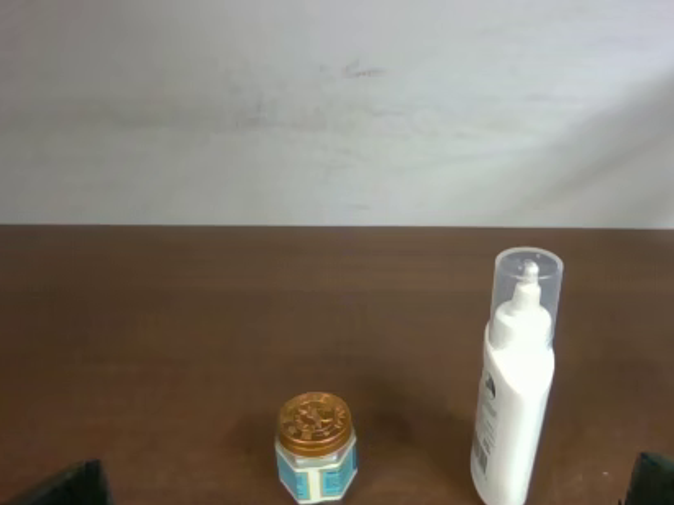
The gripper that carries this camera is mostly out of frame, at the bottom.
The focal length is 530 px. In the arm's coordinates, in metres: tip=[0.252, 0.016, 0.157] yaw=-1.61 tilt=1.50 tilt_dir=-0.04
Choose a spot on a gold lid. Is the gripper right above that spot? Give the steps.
Gold lid: pixel (315, 428)
Going straight down, the gripper lands: below the picture
Error right in the picture ≈ -0.028 m
Error up in the picture ≈ 0.138 m
Picture right, in the arm's axes = (cos(yaw), sin(yaw)) = (cos(-1.61), sin(-1.61)) = (-0.039, -0.999)
Picture up, in the arm's axes = (-sin(yaw), cos(yaw)) = (0.999, -0.039)
Move = error right * picture right + error up * picture up = -0.028 * (-0.039, -0.999) + 0.138 * (0.999, -0.039) = (0.139, 0.023) m
Target = tip + move = (0.252, 0.016) + (0.139, 0.023) = (0.391, 0.039) m
Distance to move = sqrt(0.139^2 + 0.023^2) = 0.141 m
Lined up (within 0.02 m)? 0.141 >= 0.02, so no
